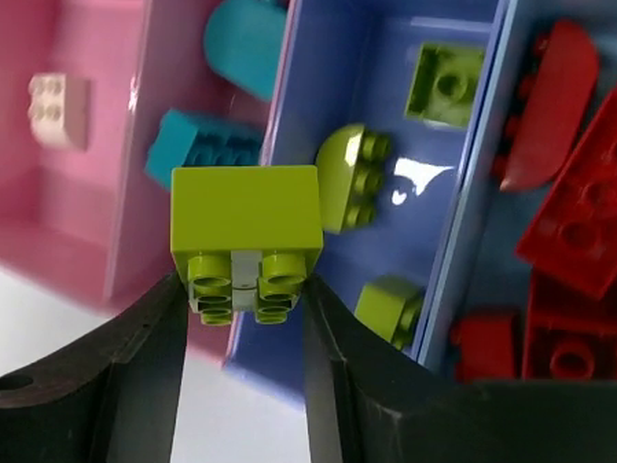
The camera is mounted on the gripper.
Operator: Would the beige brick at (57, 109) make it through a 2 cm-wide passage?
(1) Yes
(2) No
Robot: (2) No
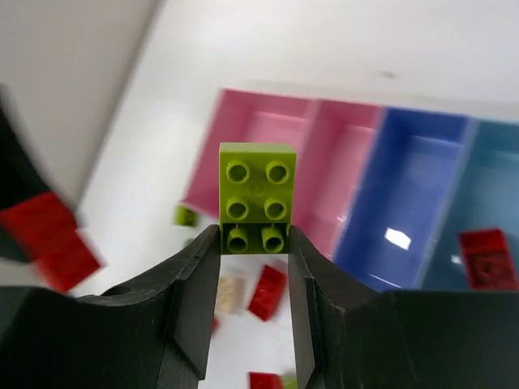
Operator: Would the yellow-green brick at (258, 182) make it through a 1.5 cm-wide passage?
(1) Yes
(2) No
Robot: (2) No
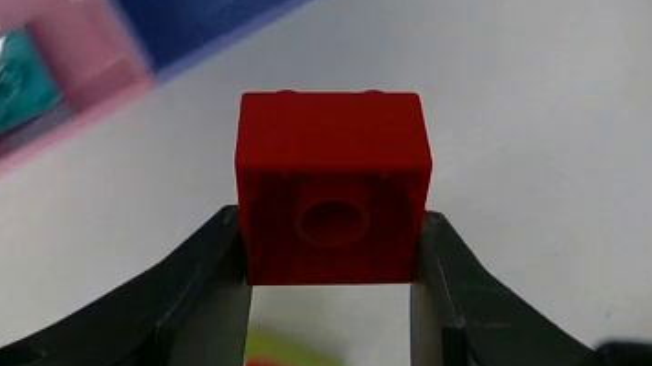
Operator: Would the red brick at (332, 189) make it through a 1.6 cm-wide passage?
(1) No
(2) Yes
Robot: (1) No
